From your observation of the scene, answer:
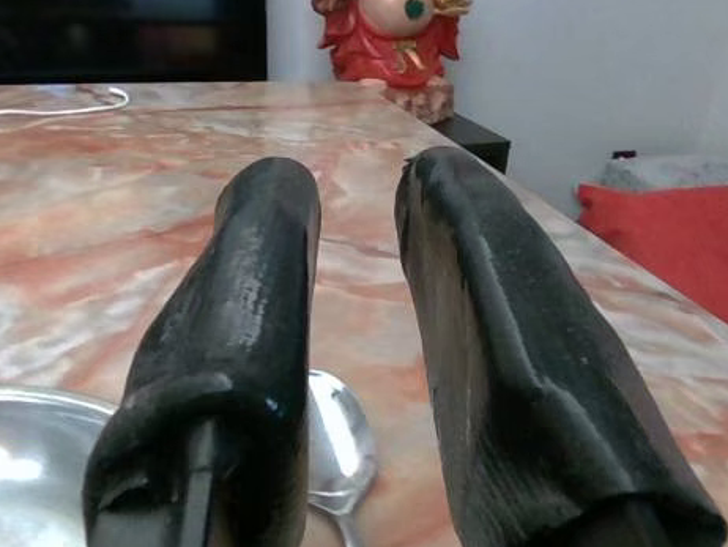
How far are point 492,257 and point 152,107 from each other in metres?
0.731

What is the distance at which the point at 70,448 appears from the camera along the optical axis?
0.220 metres

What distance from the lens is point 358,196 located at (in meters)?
0.519

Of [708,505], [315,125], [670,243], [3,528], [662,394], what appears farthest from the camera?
[670,243]

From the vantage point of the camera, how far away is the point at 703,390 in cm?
32.8

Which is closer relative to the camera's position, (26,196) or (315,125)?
(26,196)

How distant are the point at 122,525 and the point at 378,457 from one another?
0.679 ft

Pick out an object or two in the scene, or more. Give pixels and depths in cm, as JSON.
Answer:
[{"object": "spoon", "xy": [338, 461], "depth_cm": 24.2}]

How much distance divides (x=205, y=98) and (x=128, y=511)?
775 mm

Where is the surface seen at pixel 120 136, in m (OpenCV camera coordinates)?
(-0.244, -0.137, 0.617)

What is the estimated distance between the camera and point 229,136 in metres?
0.642

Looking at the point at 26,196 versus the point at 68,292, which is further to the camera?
the point at 26,196

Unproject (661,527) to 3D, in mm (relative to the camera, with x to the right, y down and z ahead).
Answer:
(30, 26, 67)

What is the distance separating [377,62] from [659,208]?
67.1cm

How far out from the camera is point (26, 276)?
0.367 metres

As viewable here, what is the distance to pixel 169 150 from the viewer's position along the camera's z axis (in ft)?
1.925

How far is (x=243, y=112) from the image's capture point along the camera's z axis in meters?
0.738

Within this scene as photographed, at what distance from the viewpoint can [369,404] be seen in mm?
293
